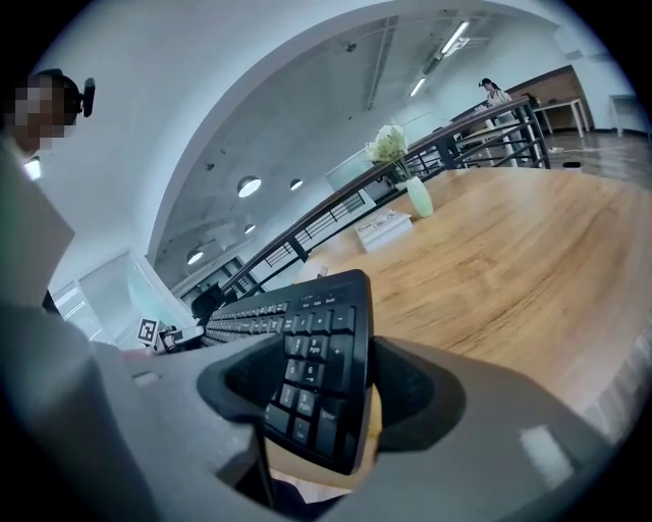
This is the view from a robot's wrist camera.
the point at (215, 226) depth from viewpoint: 188 in.
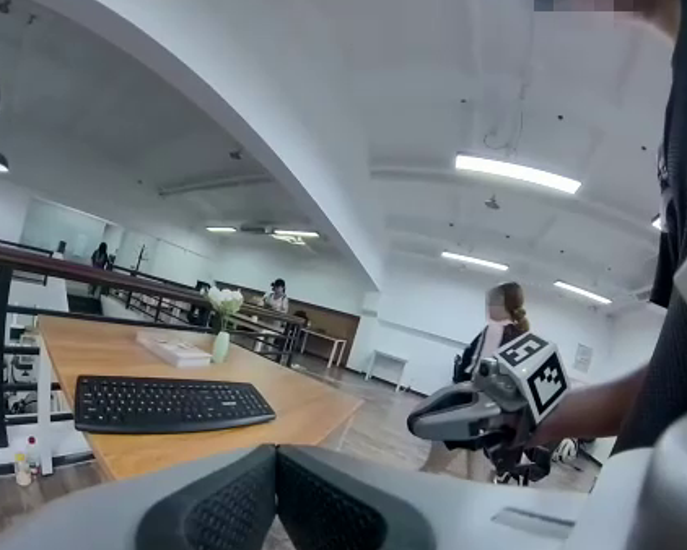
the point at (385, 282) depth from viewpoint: 238 in.
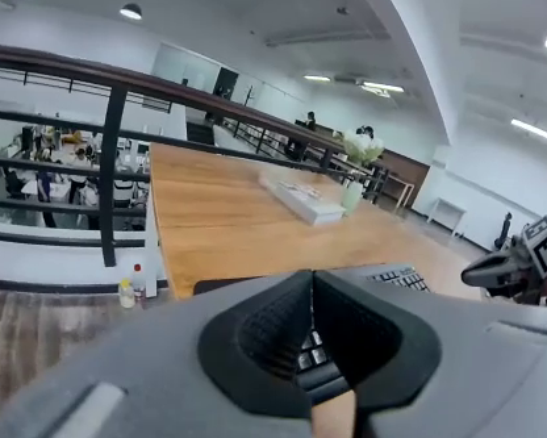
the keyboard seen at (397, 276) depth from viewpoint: 14 in.
